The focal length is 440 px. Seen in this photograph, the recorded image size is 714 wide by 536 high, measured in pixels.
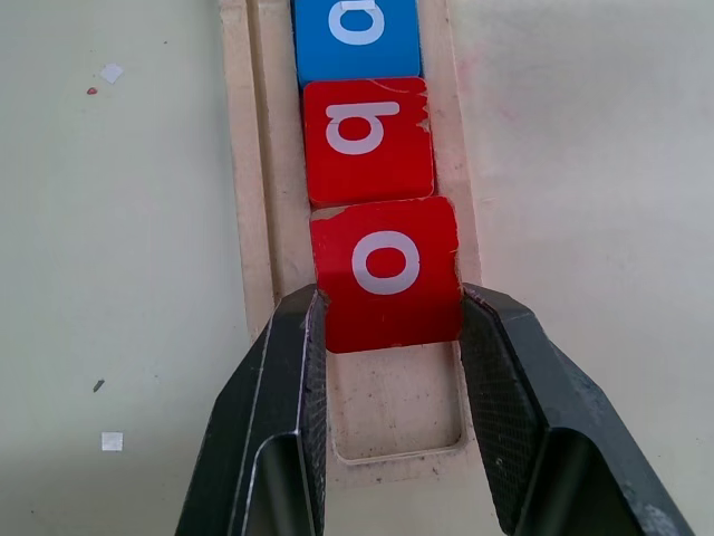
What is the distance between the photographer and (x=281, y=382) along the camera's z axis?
6.5 cm

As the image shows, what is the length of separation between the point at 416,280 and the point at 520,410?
3.8 cm

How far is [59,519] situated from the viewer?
0.11 meters

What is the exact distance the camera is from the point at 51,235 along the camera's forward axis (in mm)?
112

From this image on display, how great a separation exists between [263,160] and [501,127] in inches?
2.49

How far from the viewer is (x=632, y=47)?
121 mm

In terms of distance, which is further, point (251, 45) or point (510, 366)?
point (251, 45)

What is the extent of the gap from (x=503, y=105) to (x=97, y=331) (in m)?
0.12

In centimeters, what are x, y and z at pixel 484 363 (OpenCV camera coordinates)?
(2.5, 1.8, 8.0)

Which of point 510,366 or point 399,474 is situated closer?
point 510,366

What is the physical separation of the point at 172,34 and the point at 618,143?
12.5 centimetres

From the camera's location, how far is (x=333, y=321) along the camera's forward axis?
0.10 m

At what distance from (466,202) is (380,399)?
0.05 metres

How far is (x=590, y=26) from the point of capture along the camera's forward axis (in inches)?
4.78

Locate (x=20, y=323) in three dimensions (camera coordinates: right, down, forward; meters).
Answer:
(-0.084, 0.014, 0.110)

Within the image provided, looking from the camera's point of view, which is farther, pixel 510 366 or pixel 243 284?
pixel 243 284

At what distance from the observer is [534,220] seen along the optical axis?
0.12m

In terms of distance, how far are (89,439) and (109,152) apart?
0.07 m

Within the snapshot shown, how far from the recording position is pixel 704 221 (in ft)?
0.39

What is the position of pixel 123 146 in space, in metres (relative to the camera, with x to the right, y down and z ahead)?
(-0.060, -0.032, 0.115)

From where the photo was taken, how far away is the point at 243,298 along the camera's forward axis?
0.362 feet
